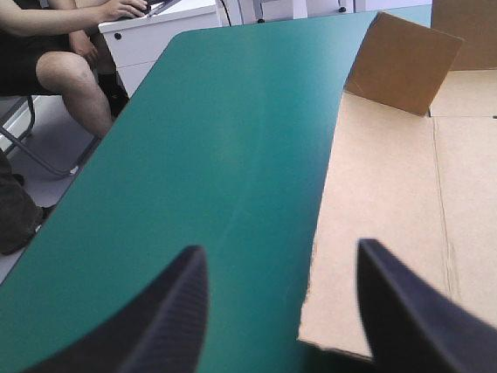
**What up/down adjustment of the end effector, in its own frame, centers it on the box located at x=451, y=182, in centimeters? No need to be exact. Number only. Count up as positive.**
-8

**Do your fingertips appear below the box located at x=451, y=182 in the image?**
yes

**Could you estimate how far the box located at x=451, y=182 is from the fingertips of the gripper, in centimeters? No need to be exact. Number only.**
30

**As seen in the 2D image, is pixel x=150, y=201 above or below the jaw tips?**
above

